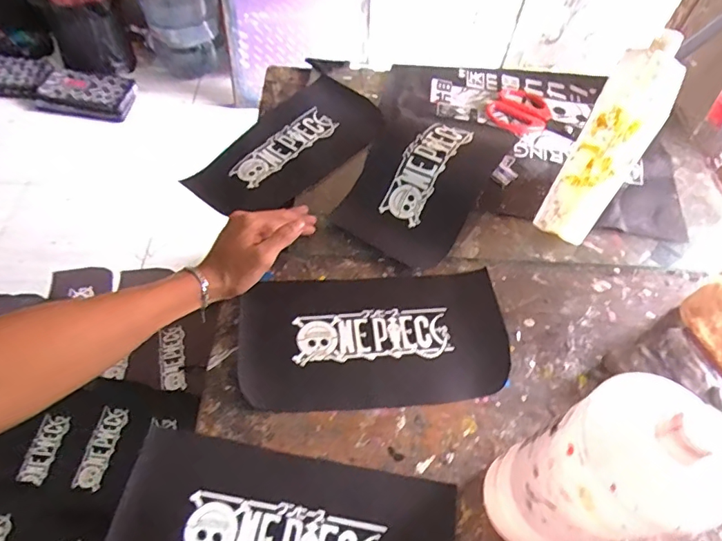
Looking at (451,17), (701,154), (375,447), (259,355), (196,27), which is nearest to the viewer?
(375,447)

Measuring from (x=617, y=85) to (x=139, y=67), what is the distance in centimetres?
156.0

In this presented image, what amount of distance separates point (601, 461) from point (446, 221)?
1.320 feet

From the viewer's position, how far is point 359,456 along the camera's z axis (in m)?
0.441

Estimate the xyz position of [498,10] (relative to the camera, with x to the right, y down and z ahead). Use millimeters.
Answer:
(457, -864, 1589)

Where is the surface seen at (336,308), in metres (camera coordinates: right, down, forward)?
(-0.027, 0.042, 0.525)

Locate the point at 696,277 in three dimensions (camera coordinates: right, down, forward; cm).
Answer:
(40.4, 0.9, 57.6)

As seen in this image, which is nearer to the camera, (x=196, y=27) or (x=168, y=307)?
(x=168, y=307)

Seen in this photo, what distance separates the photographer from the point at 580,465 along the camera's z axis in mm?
266

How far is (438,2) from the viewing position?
1.490 metres

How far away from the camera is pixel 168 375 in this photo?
1085 millimetres

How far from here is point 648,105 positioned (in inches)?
17.04

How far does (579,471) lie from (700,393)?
0.294 metres

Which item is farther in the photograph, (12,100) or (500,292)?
(12,100)

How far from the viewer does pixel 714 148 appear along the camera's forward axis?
686 mm

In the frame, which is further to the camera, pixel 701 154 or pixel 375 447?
pixel 701 154

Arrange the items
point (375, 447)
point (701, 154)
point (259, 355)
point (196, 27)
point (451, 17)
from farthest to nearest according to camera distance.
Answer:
point (451, 17) → point (196, 27) → point (701, 154) → point (259, 355) → point (375, 447)

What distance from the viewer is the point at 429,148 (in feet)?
1.923

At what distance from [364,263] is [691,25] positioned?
712mm

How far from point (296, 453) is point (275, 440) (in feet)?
0.074

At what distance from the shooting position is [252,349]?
1.631ft

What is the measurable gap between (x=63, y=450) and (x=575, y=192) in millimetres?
1061

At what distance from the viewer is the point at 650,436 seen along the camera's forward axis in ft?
0.809
